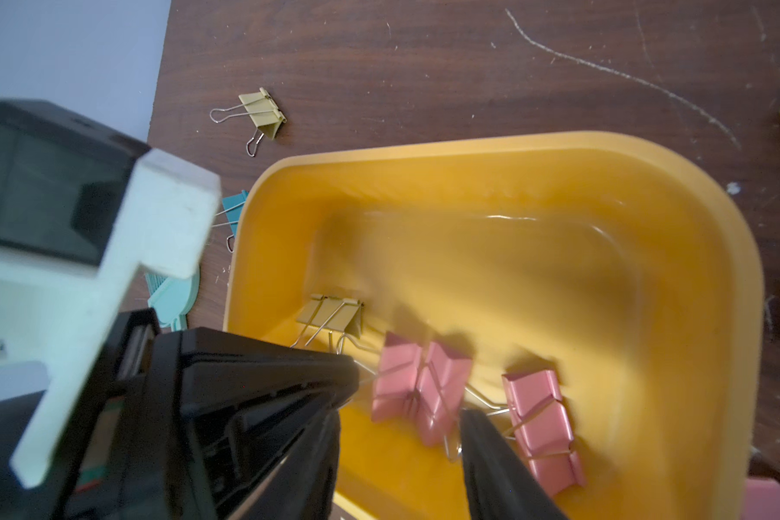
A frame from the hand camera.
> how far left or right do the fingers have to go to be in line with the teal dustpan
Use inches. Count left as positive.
+10.5
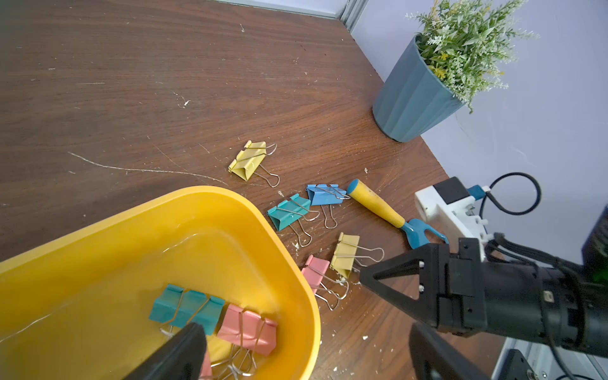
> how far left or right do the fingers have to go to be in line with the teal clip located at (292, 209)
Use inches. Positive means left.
+0.6
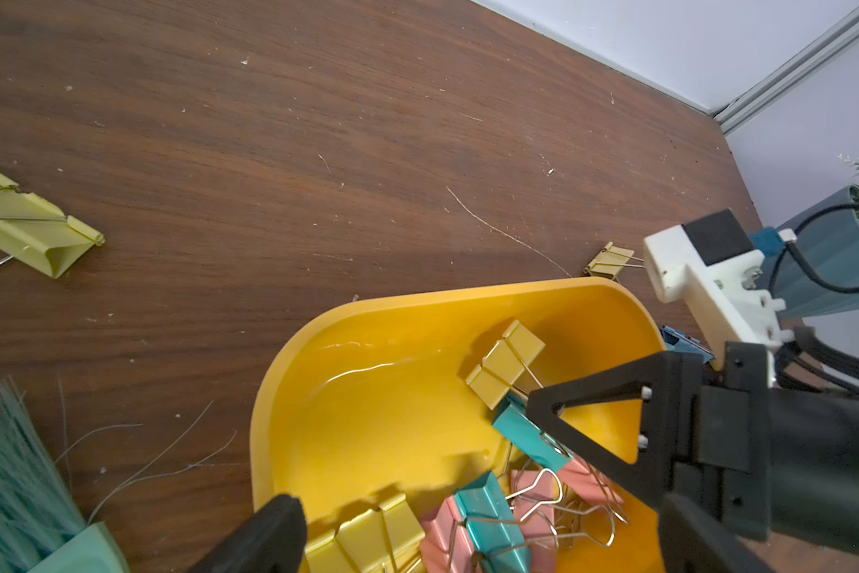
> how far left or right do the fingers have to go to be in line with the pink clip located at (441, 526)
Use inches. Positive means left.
+0.7
